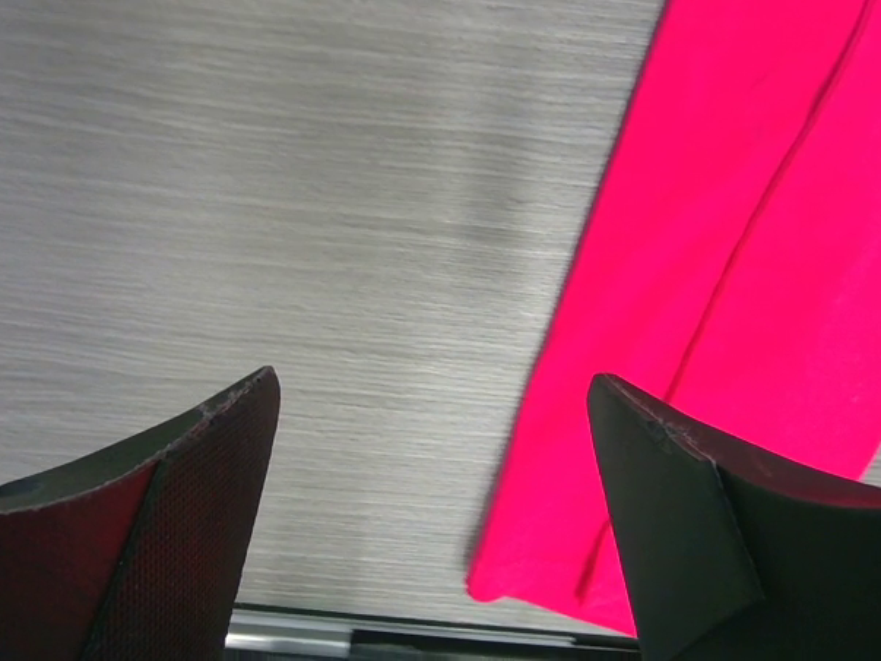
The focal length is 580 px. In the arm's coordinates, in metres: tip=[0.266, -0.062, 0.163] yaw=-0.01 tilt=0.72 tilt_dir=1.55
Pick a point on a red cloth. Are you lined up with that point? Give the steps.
Red cloth: at (740, 284)
Spot straight below the gripper: (436, 300)
Offset right in the picture ≈ 0.156 m
Offset up in the picture ≈ 0.011 m
Picture right, in the arm's axes = (cos(yaw), sin(yaw)) = (cos(-0.01), sin(-0.01)) = (1.000, -0.010)
Picture up, in the arm's axes = (-sin(yaw), cos(yaw)) = (0.010, 1.000)
Move = offset right × picture right + offset up × picture up = 0.156 × (1.000, -0.010) + 0.011 × (0.010, 1.000) = (0.156, 0.009) m
Goal = tip + move = (0.266, -0.062) + (0.156, 0.009) = (0.422, -0.053) m
Distance to move = √(0.156² + 0.009²) = 0.156 m
Lined up (within 0.02 m)? 0.156 ≥ 0.02, so no
